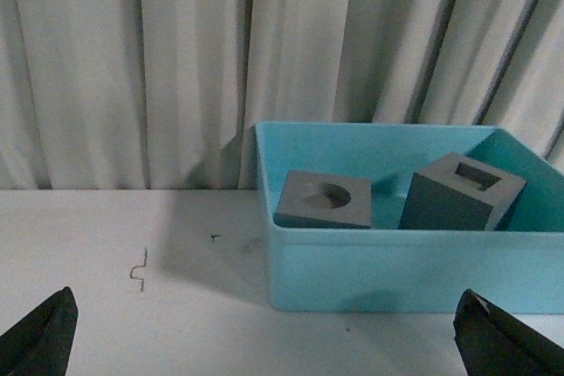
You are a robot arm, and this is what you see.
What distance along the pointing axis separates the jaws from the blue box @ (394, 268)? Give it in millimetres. Something like 252 millimetres.
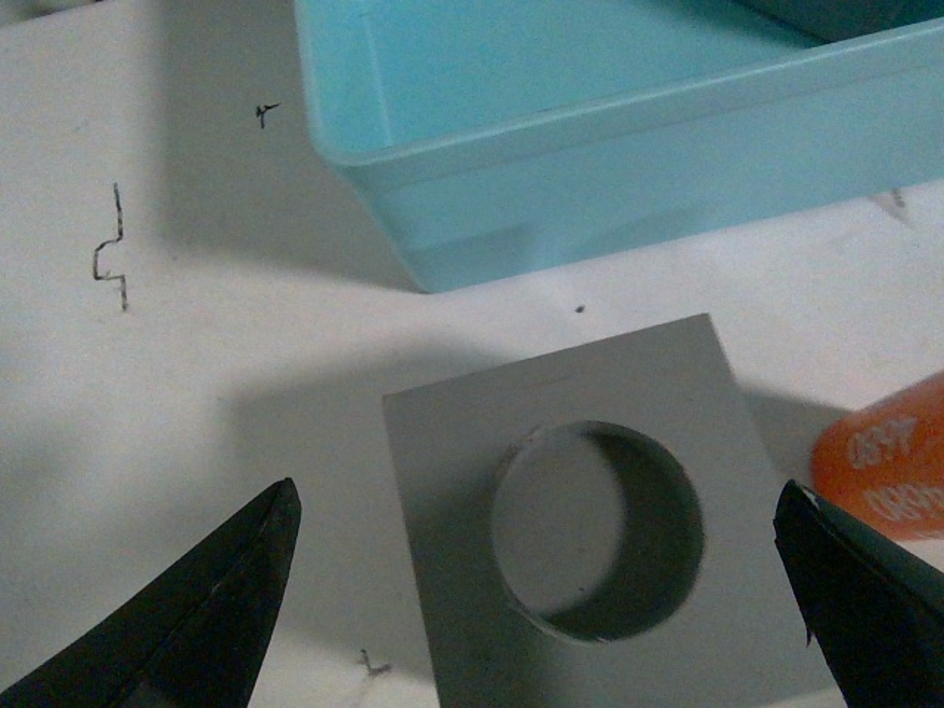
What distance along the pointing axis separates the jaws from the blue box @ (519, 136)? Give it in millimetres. Something like 86 millimetres.
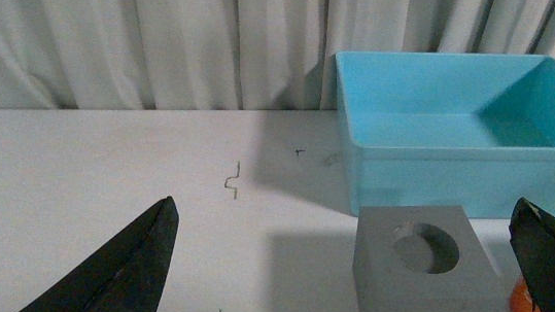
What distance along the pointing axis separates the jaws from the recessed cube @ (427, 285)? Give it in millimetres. Something like 111 millimetres.
